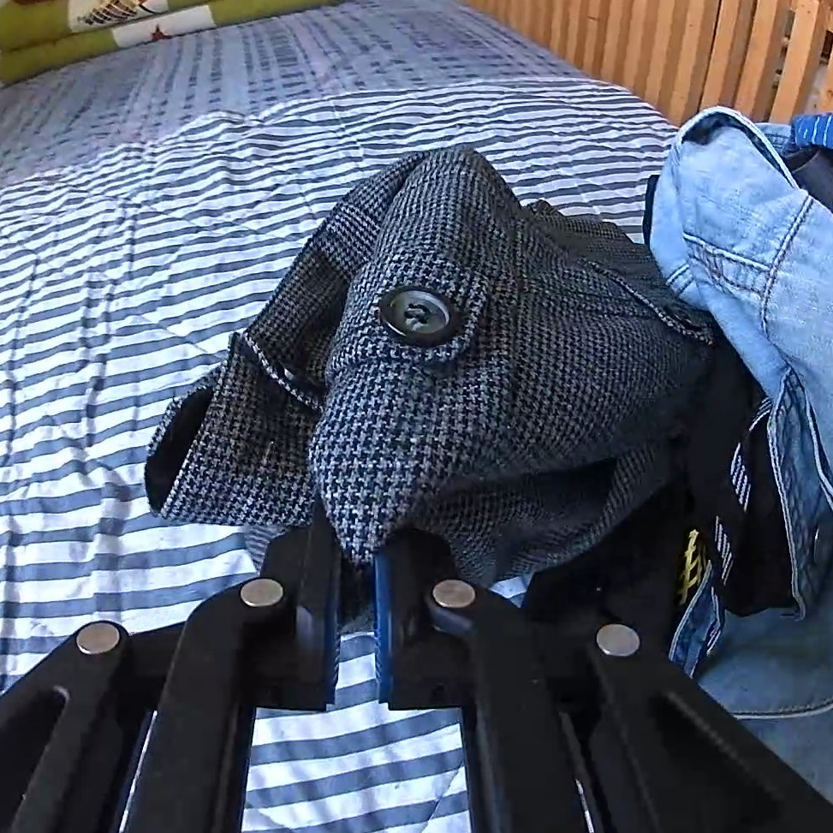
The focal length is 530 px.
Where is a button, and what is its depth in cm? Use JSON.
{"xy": [418, 317], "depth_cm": 10.9}
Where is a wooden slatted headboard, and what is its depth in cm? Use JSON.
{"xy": [679, 15], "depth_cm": 47.2}
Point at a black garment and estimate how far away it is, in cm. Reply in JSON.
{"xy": [470, 366], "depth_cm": 10.6}
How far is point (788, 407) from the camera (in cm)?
11.7
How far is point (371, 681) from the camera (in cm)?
19.1
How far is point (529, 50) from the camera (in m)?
0.729
